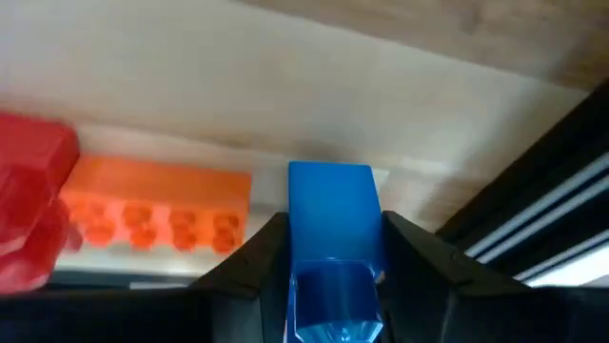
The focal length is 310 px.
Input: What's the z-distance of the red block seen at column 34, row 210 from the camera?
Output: 3.6 in
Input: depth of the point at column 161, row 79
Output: 4.0 in
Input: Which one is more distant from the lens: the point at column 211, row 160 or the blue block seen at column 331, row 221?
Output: The point at column 211, row 160
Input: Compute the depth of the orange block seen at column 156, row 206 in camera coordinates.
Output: 4.2 in
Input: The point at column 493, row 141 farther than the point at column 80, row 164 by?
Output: 1.0 in
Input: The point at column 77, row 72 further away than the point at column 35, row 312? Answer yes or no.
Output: Yes
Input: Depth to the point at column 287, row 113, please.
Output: 4.6 in
